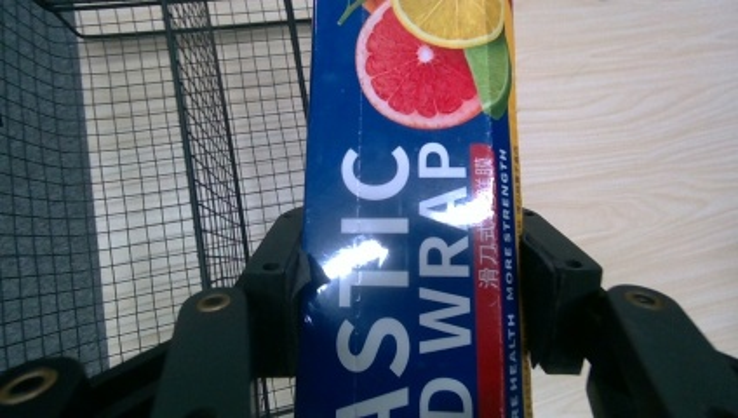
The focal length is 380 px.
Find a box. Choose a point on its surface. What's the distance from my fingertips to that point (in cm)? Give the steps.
Where the fingertips would meet: at (401, 234), depth: about 11.4 cm
Box: at (411, 342), depth: about 7.7 cm
Forward = object depth - fingertip depth = 7.7 - 11.4 = -3.7 cm
Right of the fingertips: about -0.1 cm
Down from the fingertips: about 2.0 cm
Total distance = sqrt(forward^2 + right^2 + down^2) = sqrt((-3.7)^2 + (-0.1)^2 + 2.0^2) = 4.2 cm
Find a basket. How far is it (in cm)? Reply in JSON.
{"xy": [155, 91], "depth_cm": 34.0}
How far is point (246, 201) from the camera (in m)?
0.34
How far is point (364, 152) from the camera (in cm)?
8.5
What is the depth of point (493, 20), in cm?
9.0
